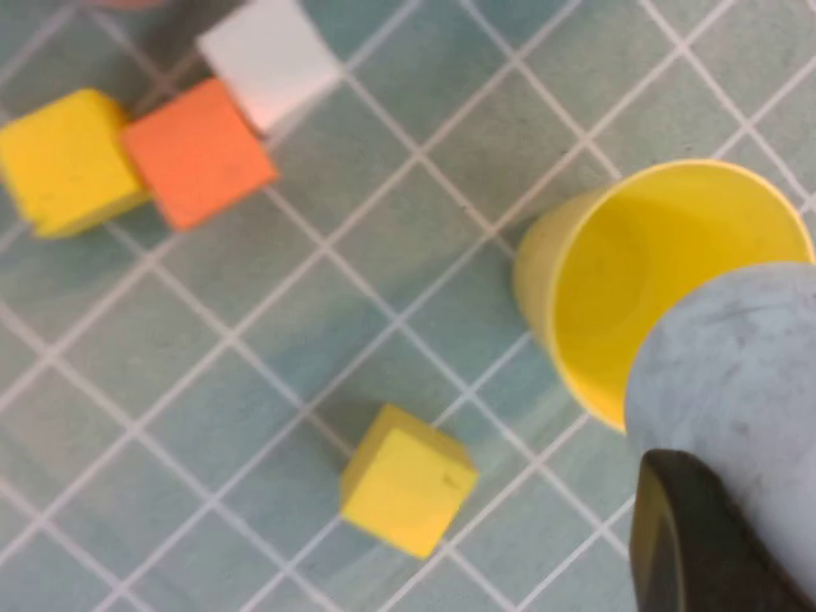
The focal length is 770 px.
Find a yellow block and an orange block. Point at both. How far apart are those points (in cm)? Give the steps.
Yellow block: pixel (409, 477), depth ~ 25.8 cm
Orange block: pixel (194, 149), depth ~ 23.9 cm
Offset across the image ~ 12.4 cm
Depth offset = 25.8 - 23.9 = 1.9 cm
Distance = sqrt(offset across the image**2 + depth offset**2) = sqrt(12.4**2 + 1.9**2) = 12.5 cm
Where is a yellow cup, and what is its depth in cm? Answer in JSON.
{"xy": [607, 260], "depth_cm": 28.6}
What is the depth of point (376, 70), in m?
0.278
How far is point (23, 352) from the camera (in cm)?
27.4
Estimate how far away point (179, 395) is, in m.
0.282
